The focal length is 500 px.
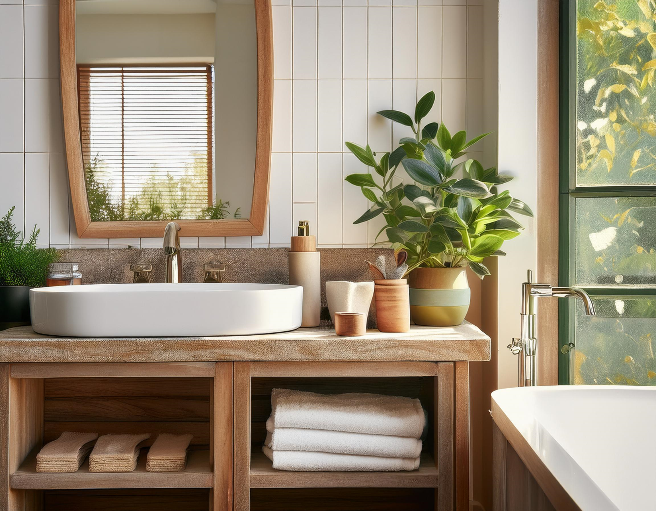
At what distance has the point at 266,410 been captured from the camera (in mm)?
1528

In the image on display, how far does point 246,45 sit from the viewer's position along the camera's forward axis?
1535 millimetres

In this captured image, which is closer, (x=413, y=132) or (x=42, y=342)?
(x=42, y=342)

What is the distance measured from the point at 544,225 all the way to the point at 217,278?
97cm

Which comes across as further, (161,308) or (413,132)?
(413,132)

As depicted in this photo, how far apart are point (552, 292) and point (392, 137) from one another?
2.17 ft

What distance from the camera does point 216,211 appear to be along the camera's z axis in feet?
5.09

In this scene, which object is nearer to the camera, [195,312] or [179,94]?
[195,312]

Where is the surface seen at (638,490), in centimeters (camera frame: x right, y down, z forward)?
(71, 54, 115)

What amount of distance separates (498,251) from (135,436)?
107cm

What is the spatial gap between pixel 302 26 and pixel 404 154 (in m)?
0.54

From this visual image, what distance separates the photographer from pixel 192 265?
1535mm

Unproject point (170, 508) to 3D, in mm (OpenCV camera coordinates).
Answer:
(-476, 763, 1524)

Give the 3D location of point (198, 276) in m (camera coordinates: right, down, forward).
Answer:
(-0.39, 0.06, 1.53)

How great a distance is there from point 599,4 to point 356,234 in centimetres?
95

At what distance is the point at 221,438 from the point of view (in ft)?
3.70

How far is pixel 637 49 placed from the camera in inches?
55.3

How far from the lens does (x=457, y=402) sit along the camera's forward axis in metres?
1.14

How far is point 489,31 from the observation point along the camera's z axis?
4.98 ft

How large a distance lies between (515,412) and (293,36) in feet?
4.05

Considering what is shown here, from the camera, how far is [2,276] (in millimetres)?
1392
